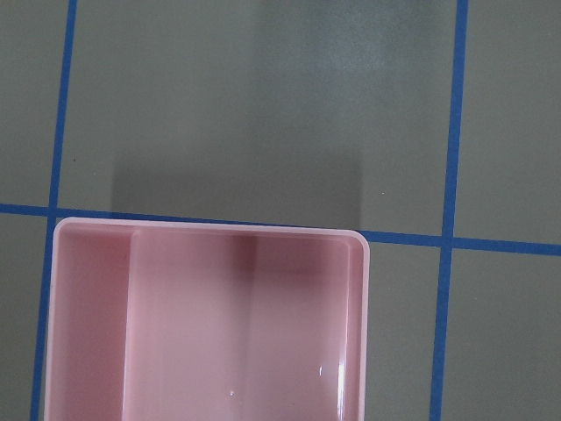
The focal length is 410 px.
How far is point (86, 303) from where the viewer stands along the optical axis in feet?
1.177

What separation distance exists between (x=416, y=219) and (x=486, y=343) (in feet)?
0.421

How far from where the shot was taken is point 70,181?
43.3 centimetres

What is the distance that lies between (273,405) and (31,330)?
0.271 meters

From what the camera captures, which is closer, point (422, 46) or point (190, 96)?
point (422, 46)

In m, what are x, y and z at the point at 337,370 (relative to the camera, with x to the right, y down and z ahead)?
(0.054, 0.154, 0.386)

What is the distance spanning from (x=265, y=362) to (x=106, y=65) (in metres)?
0.349

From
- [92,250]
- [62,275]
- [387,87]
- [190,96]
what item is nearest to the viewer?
[62,275]

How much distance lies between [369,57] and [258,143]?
0.136 metres

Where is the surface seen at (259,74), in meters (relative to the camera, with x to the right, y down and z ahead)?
(-0.023, -0.136, 0.408)

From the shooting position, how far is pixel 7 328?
1.441ft

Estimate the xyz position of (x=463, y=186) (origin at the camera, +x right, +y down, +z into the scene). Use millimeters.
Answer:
(169, -21, 378)

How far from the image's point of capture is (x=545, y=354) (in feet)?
1.191

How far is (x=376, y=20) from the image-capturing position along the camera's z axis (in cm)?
39.3

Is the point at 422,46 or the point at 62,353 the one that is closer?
the point at 62,353

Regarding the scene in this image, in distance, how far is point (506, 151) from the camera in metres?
0.373

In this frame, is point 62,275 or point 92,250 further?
point 92,250

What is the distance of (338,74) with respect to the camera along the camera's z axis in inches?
15.62

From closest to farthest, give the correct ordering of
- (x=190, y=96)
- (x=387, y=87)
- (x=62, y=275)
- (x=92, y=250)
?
1. (x=62, y=275)
2. (x=92, y=250)
3. (x=387, y=87)
4. (x=190, y=96)

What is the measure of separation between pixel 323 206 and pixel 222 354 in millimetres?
178

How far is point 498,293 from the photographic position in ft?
1.215

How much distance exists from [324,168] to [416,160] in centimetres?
8.7

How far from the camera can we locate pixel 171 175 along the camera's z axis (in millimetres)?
417
